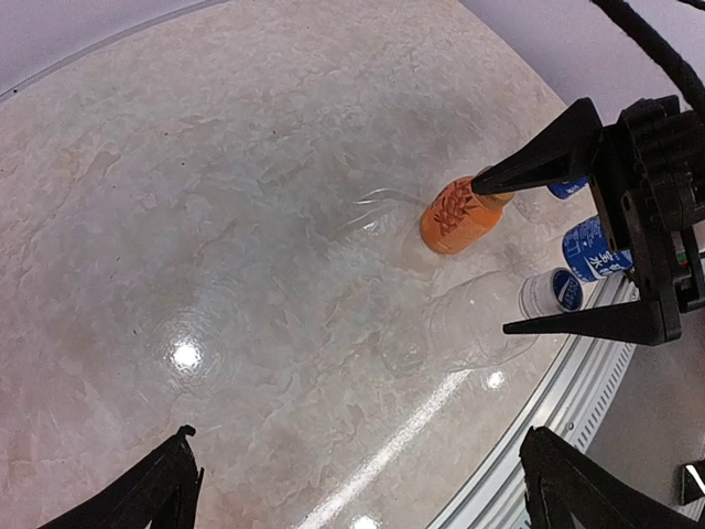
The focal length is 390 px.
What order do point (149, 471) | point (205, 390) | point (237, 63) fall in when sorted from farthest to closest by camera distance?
point (237, 63) → point (205, 390) → point (149, 471)

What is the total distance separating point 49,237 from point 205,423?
243 millimetres

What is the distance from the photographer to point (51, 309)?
0.288m

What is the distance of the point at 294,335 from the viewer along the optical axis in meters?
0.357

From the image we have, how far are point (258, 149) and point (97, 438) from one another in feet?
1.111

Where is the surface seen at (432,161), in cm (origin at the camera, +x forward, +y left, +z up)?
(48.8, -10.2, 13.5)

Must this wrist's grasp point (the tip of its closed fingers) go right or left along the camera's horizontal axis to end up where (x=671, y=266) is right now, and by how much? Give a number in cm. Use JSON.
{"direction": "right", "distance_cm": 13.5}

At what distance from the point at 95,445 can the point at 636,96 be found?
1011mm

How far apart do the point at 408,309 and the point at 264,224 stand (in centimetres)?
17.2

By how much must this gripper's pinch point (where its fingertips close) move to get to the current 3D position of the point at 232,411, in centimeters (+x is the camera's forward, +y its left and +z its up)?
(22.2, 10.8, -7.8)

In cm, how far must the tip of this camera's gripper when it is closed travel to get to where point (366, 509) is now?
28.6

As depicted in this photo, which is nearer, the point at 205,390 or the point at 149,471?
the point at 149,471

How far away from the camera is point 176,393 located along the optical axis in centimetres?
30.5

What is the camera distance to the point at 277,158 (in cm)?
41.7

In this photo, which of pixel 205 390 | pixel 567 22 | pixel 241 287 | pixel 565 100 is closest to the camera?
pixel 205 390

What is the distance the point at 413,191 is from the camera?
0.459 m

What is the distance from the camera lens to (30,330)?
274mm

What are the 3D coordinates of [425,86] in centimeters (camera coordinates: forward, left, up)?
(54.3, -10.9, 27.1)

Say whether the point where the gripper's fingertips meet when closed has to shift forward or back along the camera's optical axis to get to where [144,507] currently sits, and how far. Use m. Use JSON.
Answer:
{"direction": "back", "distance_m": 0.028}

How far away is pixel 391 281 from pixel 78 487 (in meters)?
0.373

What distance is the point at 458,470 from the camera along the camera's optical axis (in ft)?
1.171

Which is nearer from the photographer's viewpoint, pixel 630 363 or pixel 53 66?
pixel 53 66

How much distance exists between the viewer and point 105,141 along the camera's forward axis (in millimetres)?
359

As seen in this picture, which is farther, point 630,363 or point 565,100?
point 565,100

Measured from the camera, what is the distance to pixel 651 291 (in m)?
0.133

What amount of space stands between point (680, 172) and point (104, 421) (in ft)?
1.310

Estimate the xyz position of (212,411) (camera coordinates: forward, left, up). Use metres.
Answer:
(0.310, 0.124, -0.128)
